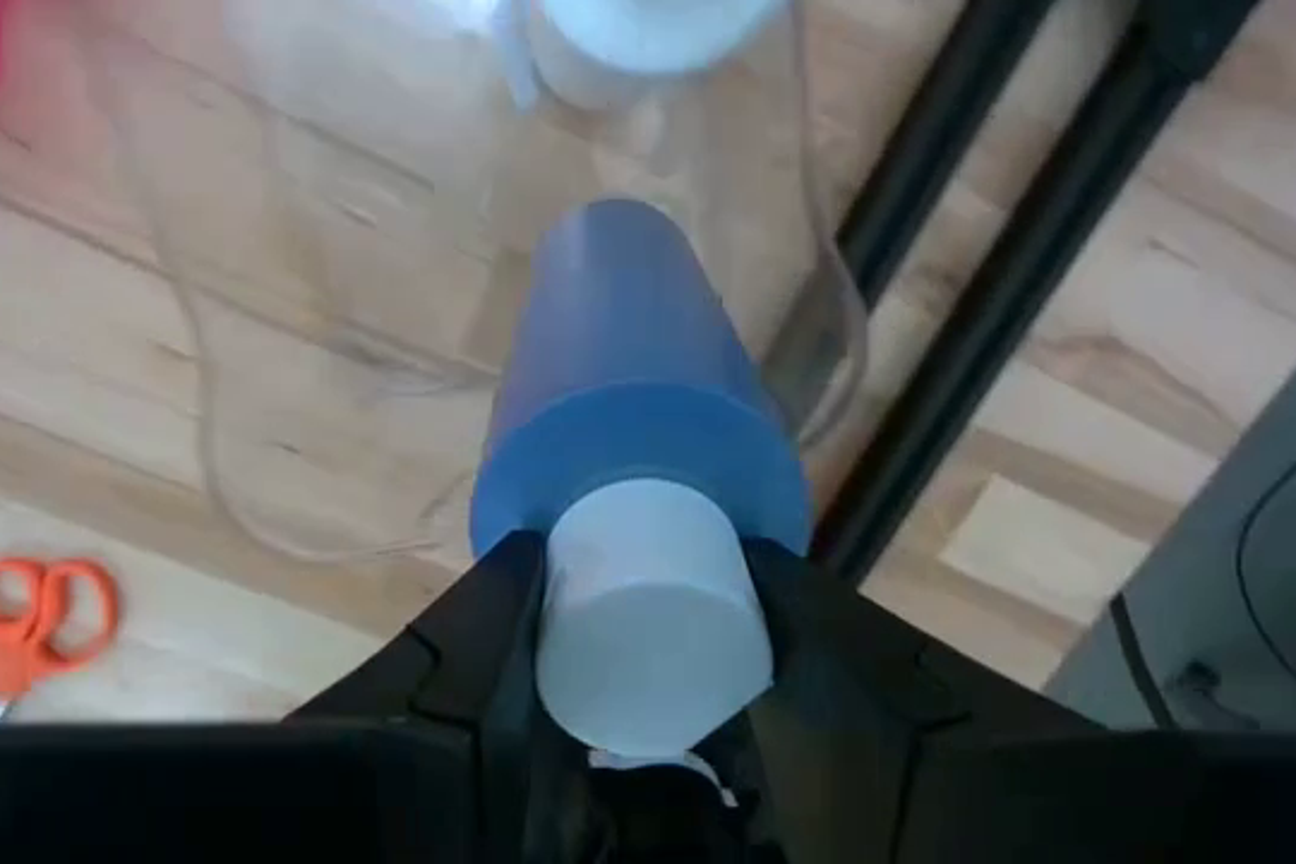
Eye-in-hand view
How wide do my fingers need to spread to hold the white cap seen at (656, 644), in cm?
2.4
Along the viewing direction, how far away is the white cap seen at (656, 644), in cm?
8.5
